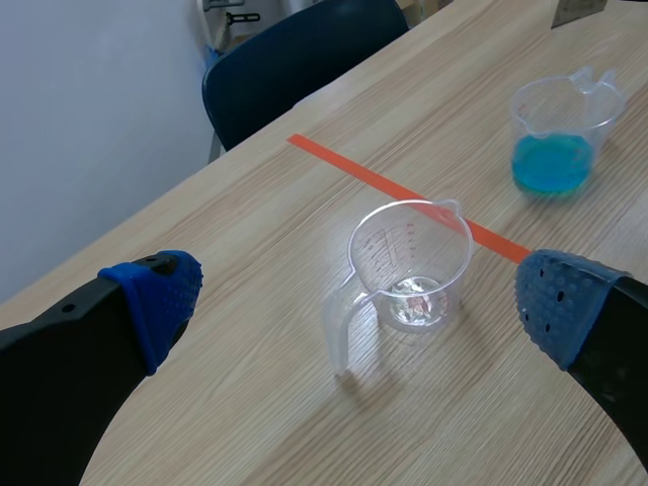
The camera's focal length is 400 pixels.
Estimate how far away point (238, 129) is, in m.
0.666
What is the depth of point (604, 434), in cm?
26.9
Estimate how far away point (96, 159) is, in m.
1.000
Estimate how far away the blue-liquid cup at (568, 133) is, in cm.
39.3
